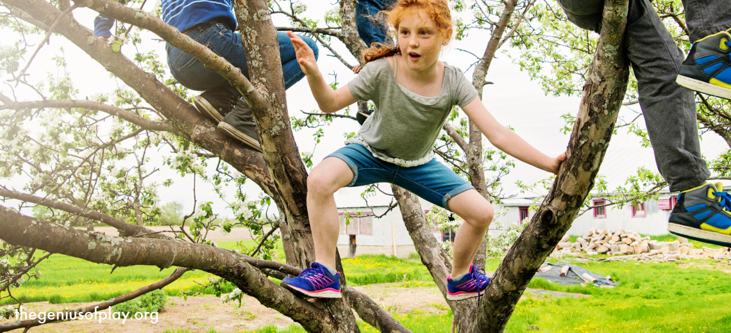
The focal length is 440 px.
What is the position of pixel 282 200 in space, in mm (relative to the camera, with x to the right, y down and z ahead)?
(-425, 176, 2271)

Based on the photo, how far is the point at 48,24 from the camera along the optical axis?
2.15m

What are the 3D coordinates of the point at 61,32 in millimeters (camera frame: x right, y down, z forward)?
(-1479, -654, 2162)

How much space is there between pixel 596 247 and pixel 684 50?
1543 cm

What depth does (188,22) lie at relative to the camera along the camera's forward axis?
2.59m

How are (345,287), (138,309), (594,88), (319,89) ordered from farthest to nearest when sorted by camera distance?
(138,309) > (345,287) > (319,89) > (594,88)

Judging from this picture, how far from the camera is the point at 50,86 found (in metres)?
3.62

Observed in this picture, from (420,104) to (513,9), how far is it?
2432 millimetres

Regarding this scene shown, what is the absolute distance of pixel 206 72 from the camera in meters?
2.66

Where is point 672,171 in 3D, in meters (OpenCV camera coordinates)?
(1.27, 0.02, 1.83)

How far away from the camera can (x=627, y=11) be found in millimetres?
1562

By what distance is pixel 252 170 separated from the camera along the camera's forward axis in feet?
8.54

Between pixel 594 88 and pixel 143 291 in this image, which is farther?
pixel 143 291

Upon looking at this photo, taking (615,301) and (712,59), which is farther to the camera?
(615,301)

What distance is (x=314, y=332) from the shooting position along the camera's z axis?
2.21 metres

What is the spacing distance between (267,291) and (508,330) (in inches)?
270

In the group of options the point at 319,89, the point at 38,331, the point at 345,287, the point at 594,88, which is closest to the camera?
the point at 594,88

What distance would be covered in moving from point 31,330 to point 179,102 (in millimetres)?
8242

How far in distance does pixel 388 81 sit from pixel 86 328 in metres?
9.04

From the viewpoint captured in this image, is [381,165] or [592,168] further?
[381,165]

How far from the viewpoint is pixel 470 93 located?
229cm

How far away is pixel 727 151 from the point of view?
21.8 feet

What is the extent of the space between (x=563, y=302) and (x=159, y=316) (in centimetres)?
909
